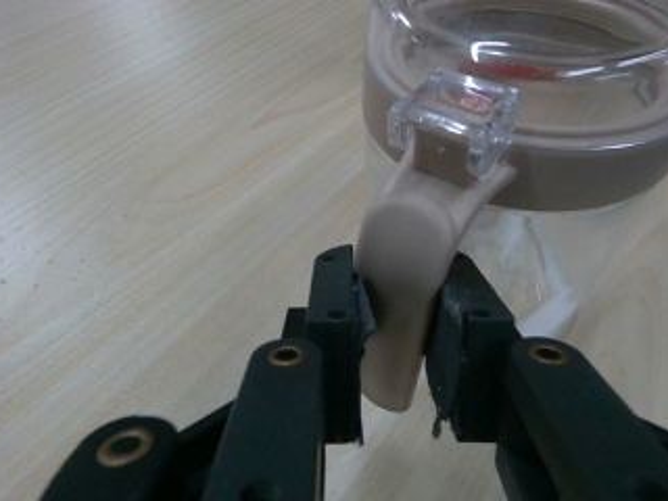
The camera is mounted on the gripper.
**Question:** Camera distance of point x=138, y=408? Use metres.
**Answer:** The camera is 0.16 meters from point x=138, y=408.

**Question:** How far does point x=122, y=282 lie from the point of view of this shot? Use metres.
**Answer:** About 0.19 meters from the camera.

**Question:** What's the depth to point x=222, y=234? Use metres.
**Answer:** Approximately 0.20 meters.

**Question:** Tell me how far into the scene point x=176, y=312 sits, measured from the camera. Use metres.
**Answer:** Approximately 0.18 meters.

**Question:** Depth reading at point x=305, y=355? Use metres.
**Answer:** Roughly 0.07 meters from the viewpoint.

